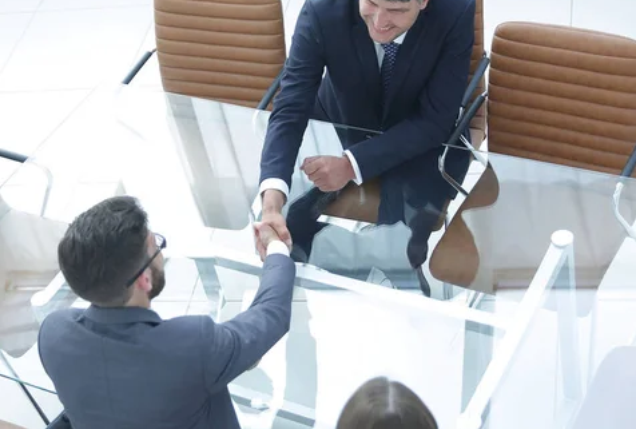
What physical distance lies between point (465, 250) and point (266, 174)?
2.02ft

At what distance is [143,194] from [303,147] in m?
0.51

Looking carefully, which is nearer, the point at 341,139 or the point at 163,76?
the point at 341,139

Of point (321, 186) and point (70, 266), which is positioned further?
point (321, 186)

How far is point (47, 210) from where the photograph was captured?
3033 millimetres

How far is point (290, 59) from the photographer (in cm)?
310

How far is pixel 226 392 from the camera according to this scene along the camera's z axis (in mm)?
2332

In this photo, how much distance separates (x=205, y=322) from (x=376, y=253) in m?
0.70

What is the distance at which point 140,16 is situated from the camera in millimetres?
5308

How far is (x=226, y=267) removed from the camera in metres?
2.77

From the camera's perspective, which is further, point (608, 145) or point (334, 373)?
point (608, 145)

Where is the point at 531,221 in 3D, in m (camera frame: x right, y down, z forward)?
(0.60, 0.02, 2.76)

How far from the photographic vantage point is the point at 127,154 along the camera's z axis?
3163 mm

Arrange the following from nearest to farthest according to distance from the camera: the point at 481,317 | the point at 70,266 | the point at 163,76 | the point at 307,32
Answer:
1. the point at 70,266
2. the point at 481,317
3. the point at 307,32
4. the point at 163,76

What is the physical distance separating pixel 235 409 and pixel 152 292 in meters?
0.39

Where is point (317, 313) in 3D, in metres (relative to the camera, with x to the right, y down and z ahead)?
(0.00, 0.26, 2.59)

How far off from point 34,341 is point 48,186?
60 centimetres

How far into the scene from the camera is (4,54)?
526cm

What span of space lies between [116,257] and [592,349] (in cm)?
119

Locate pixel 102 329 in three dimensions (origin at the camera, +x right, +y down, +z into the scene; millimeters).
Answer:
(-467, 248, 2138)

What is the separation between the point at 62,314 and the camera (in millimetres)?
2214

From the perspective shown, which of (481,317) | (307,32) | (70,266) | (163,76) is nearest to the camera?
(70,266)

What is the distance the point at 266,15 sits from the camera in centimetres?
347
